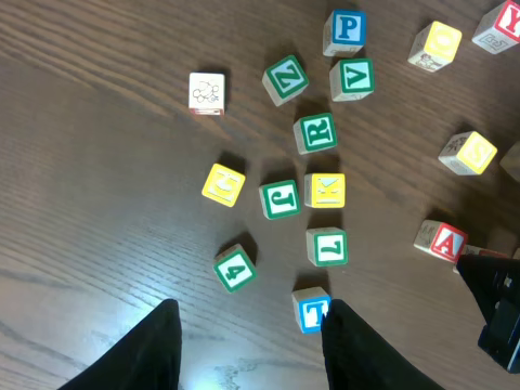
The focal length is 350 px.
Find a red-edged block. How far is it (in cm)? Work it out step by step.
Position in the image: (450, 237)
Edges: (442, 257), (455, 228)
Size in pixels = sqrt((455 - 442)**2 + (257 - 228)**2) = 32 px
Actual size ~ 3.0 cm
Distance from the camera = focal length * actual size / size in pixels = 350 * 3.0 / 32 = 32.8 cm
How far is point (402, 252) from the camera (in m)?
0.350
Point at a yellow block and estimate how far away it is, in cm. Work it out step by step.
Position in the image: (443, 42)
Edges: (428, 35), (458, 47)
Size in pixels = sqrt((458 - 428)**2 + (47 - 35)**2) = 32 px
Actual size ~ 2.9 cm
Distance from the camera = focal length * actual size / size in pixels = 350 * 2.9 / 32 = 31.7 cm
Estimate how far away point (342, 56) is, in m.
0.337
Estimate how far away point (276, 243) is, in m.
0.341
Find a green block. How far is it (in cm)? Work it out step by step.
Position in the image: (280, 196)
Edges: (262, 203), (298, 196)
Size in pixels = sqrt((298 - 262)**2 + (203 - 196)**2) = 37 px
Actual size ~ 3.2 cm
Distance from the camera = focal length * actual size / size in pixels = 350 * 3.2 / 37 = 30.3 cm
